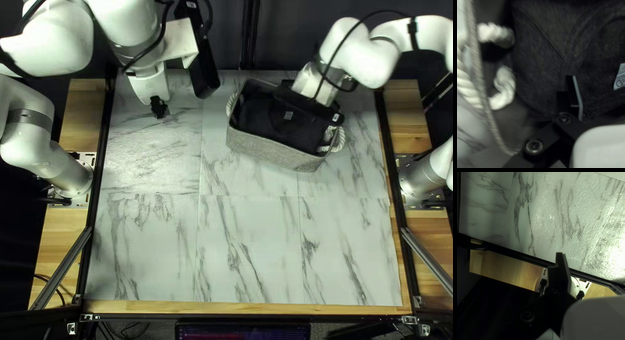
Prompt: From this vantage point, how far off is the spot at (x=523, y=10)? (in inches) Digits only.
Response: 7.4

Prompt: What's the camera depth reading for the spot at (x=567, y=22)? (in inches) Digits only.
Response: 7.8

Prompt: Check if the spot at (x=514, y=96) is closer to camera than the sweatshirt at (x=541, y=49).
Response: no

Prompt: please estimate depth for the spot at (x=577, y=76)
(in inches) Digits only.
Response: 8.1

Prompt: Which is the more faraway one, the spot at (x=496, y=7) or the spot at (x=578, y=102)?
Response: spot at (x=496, y=7)

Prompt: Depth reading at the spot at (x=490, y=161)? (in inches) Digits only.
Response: 14.2

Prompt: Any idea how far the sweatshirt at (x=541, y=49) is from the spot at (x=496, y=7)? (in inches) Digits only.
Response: 2.3

